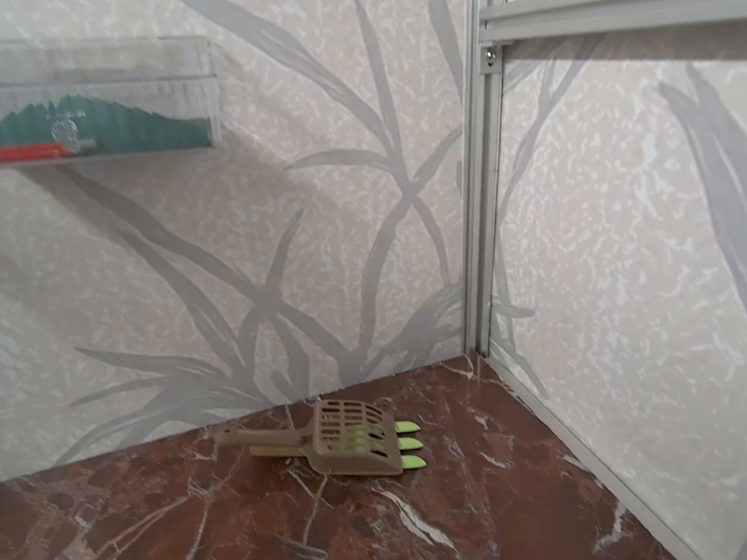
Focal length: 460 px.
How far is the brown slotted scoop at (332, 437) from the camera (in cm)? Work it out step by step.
Physical size ~ 19.3 cm
Edge pixels: (216, 437), (397, 437)
Size in pixels = 397 - 216 = 181 px
Depth = focal length * physical size / size in pixels = 460 * 19.3 / 181 = 49.0 cm
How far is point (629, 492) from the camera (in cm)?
44.5
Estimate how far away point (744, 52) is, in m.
0.297
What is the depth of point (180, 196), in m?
0.505
